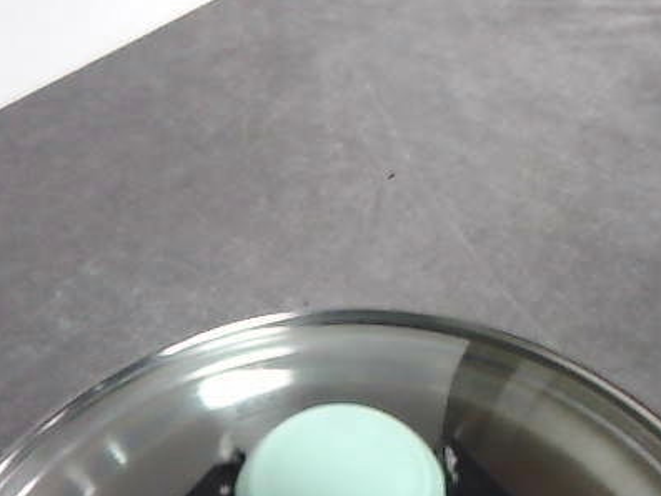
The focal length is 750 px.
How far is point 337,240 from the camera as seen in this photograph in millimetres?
440

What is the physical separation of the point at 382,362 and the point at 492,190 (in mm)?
308

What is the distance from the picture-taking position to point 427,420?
0.585 feet

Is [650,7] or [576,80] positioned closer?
[576,80]

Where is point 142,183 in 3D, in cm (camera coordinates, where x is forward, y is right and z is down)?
(48.9, -12.0, -4.1)

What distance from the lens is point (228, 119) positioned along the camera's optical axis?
546 millimetres

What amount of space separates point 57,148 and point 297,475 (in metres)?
0.463

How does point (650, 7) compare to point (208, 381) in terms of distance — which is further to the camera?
point (650, 7)

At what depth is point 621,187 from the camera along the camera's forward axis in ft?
1.535

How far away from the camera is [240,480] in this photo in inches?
4.08

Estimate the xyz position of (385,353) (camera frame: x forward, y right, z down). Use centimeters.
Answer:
(18.4, 1.3, 2.6)

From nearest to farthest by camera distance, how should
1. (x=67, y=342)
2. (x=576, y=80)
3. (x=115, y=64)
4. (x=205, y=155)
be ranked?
(x=67, y=342), (x=205, y=155), (x=576, y=80), (x=115, y=64)

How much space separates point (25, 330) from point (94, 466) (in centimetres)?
25.0

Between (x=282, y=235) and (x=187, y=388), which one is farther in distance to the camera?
(x=282, y=235)

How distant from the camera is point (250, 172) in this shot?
19.55 inches

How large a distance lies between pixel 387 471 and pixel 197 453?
0.256ft

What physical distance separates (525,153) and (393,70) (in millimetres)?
142

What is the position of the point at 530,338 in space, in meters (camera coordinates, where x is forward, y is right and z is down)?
(0.377, 0.101, 0.046)

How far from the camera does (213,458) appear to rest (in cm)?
17.8

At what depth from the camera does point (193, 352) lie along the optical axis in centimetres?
18.2

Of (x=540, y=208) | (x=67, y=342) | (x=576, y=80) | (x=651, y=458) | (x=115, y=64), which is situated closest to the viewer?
(x=651, y=458)

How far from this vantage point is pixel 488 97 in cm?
55.5

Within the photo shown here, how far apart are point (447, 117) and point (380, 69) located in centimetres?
8.5
